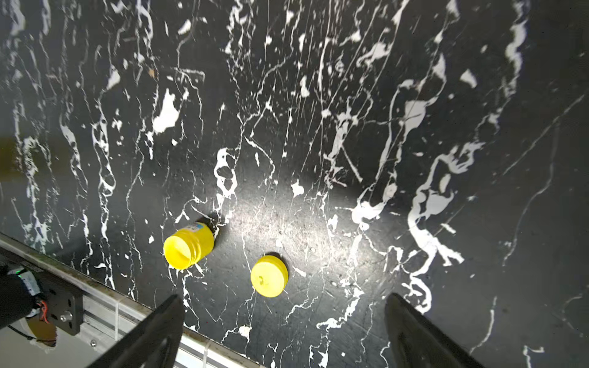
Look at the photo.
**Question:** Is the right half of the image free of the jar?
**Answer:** yes

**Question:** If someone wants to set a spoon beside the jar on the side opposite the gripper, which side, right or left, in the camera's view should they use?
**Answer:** left

